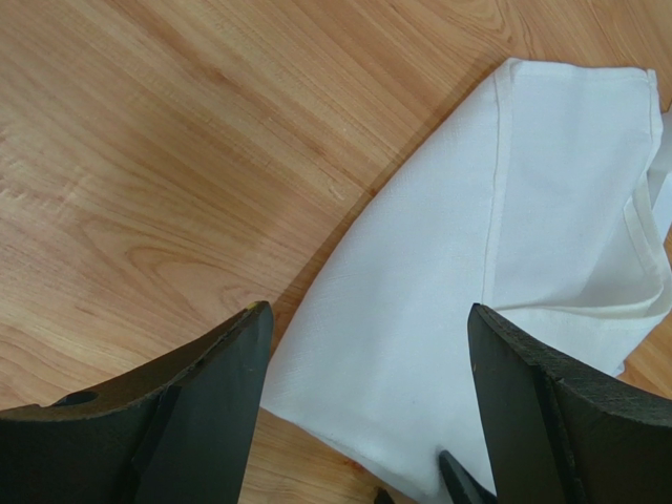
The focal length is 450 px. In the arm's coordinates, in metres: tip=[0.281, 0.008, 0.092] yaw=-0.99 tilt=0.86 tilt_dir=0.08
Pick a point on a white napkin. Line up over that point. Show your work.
White napkin: pixel (506, 225)
Going straight down, the gripper lands at: (284, 268)
Error right in the image ≈ 0.144 m
Error up in the image ≈ 0.018 m
Image right, in the arm's axes = (cos(yaw), sin(yaw)) = (cos(-0.99), sin(-0.99)) = (0.549, -0.836)
Image up, in the arm's axes = (-sin(yaw), cos(yaw)) = (0.836, 0.549)
Move = error right · image right + error up · image up = 0.144 · (0.549, -0.836) + 0.018 · (0.836, 0.549) = (0.094, -0.111) m
Goal = tip + move = (0.281, 0.008) + (0.094, -0.111) = (0.375, -0.103) m
Length of the move = √(0.094² + (-0.111)²) = 0.145 m
Lined up before moving (within 0.02 m)? 0.145 ≥ 0.02, so no
